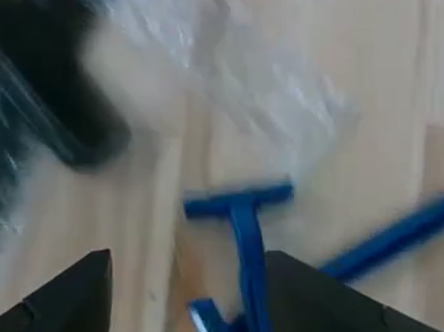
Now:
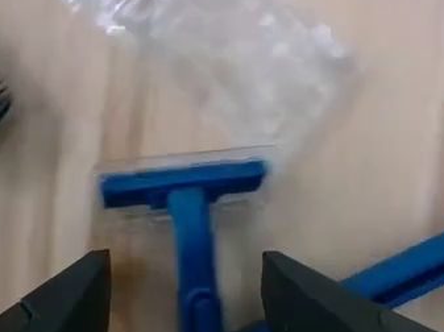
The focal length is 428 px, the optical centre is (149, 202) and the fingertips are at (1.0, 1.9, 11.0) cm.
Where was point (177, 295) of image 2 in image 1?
[239, 272]
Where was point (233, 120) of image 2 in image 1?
[268, 146]
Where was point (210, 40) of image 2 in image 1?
[251, 95]
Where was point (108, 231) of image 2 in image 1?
[189, 224]
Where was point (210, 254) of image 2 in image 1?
[260, 245]
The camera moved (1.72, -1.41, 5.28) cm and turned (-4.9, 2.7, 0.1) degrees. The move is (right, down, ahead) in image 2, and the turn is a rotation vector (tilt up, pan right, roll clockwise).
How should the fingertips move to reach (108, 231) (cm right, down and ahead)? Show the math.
Match in image 1: (189, 224)
Lens distortion: small
Without the rotation = (189, 224) rotated by (4.9, -2.7, -0.1) degrees = (169, 187)
Disparity in x = 169 - 108 = 61 px
Pixels from centre = 169 - 149 = 20 px
Depth = (focal length · move right - pixels from centre · move ahead) / disparity = (428 · 1.72 - 20 · 5.28) / 61 = (736.16 - 105.6) / 61 = 630.56 / 61 = 10.3 cm
Right of the camera = (x - centre x) · depth / focal length = (108 - 149) · 10.3 / 428 = -1.0 cm
Down from the camera = (y - centre y) · depth / focal length = (231 - 202) · 10.3 / 428 = 0.7 cm
From the fingertips = (right, down, depth) - fingertips = (-1.0, 0.7, 10.3) - (1.0, 1.9, 11.0) = (-2.0, -1.2, -0.7) cm
If I closed now, would that point be between the fingertips? maybe
